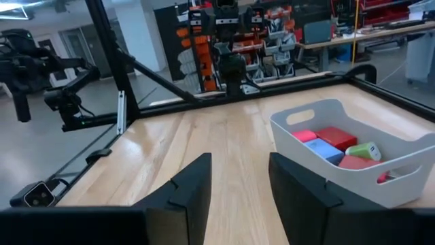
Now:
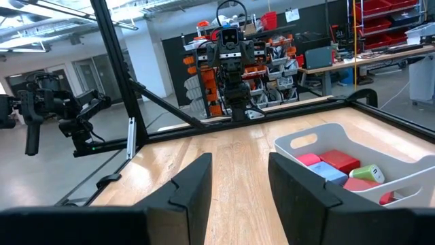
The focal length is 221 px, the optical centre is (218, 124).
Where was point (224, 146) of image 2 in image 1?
[218, 122]
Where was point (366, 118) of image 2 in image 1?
[363, 95]
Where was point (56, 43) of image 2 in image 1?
[39, 10]
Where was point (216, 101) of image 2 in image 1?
[211, 76]
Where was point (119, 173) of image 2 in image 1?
[110, 148]
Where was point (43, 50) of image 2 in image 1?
[25, 17]
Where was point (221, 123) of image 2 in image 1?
[215, 98]
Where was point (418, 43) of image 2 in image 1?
[420, 18]
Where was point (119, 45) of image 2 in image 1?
[104, 11]
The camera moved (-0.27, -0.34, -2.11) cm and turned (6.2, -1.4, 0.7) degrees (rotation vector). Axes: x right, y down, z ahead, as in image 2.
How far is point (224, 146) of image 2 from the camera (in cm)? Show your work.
Match in image 1: (218, 122)
Lens distortion: small
With the camera's turn undone = (218, 122) rotated by (-6.2, 1.4, -0.7) degrees = (224, 146)
Disparity in x = 224 - 224 = 0 px, too small to triangulate
Depth by eye: about 63.6 cm
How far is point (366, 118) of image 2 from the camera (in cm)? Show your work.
Match in image 1: (363, 95)
Lens distortion: small
With the camera's turn undone = (363, 95) rotated by (-6.2, 1.4, -0.7) degrees = (369, 117)
Disparity in x = 369 - 366 = 3 px, too small to triangulate
Depth by eye: about 60.7 cm
